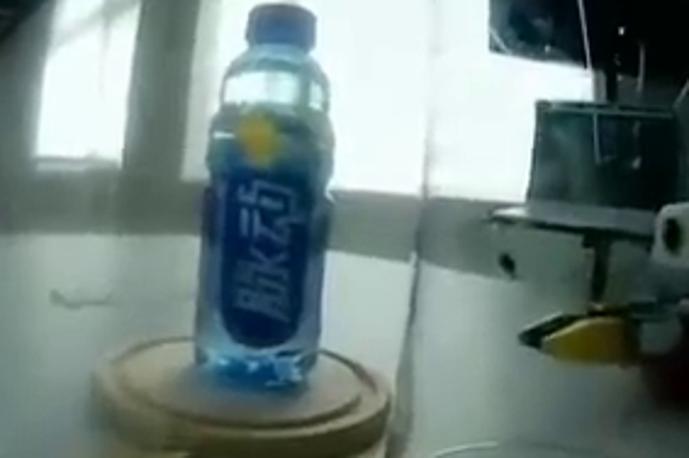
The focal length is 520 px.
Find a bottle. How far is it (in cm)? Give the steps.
Position in the image: (271, 137)
Endpoints: (206, 192), (330, 200)
Apparent span = √((330 - 206)² + (200 - 192)²) = 124 px
Physical span ≈ 6.5 cm
Depth = focal length · physical span / apparent span = 520 · 6.5 / 124 = 27.3 cm
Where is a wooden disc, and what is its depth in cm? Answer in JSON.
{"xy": [159, 400], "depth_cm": 25.0}
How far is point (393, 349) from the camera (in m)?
0.455
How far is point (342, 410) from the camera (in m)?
0.261
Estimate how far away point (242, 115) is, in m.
0.255
